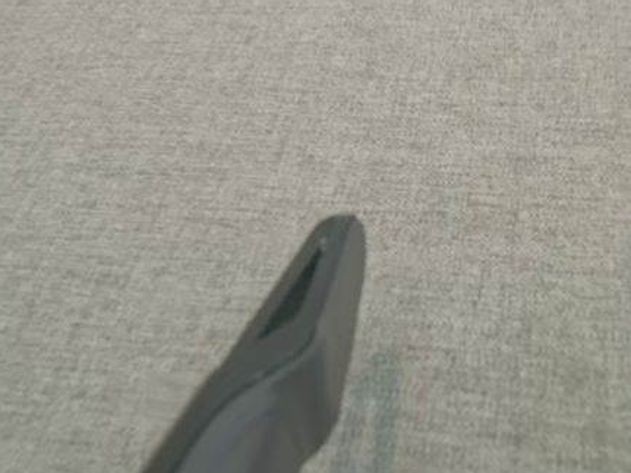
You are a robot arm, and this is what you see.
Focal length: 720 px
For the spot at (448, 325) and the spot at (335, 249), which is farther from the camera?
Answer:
the spot at (448, 325)
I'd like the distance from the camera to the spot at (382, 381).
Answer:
12.7 cm
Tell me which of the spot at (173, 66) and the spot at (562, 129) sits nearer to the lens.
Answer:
the spot at (562, 129)
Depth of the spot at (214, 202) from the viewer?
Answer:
16.0 cm
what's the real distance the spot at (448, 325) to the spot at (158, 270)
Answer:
5.8 cm
